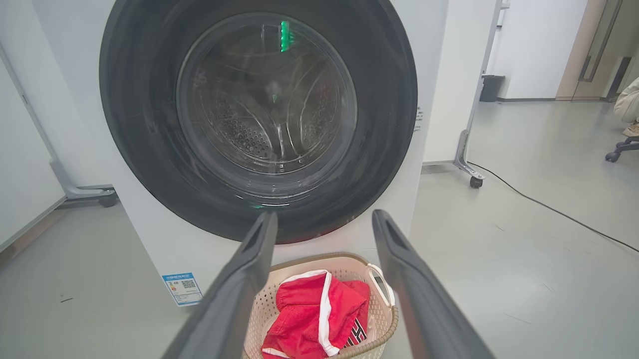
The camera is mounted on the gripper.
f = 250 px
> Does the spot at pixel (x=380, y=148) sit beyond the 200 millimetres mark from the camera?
yes
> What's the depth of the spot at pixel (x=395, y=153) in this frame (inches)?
about 14.4 inches
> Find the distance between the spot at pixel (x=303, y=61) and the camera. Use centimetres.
about 34.9 centimetres
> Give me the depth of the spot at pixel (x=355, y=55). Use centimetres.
about 32.4 centimetres
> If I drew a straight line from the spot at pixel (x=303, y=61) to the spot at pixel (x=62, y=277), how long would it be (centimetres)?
about 81.2 centimetres
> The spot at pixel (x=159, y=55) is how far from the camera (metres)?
about 0.279 metres
